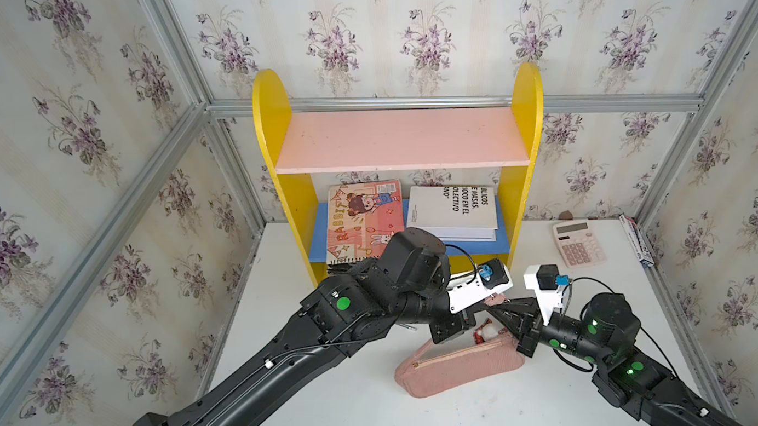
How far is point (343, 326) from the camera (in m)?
0.421
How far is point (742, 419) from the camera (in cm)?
90.5
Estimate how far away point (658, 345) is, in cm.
60.1
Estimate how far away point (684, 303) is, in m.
1.093
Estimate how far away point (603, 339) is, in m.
0.568
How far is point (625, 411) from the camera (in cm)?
57.7
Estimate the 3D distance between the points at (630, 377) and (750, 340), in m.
0.517
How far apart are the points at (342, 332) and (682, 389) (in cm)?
45.3
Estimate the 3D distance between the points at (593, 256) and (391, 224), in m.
0.576
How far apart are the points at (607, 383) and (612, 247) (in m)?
0.682
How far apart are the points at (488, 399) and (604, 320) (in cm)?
41.9
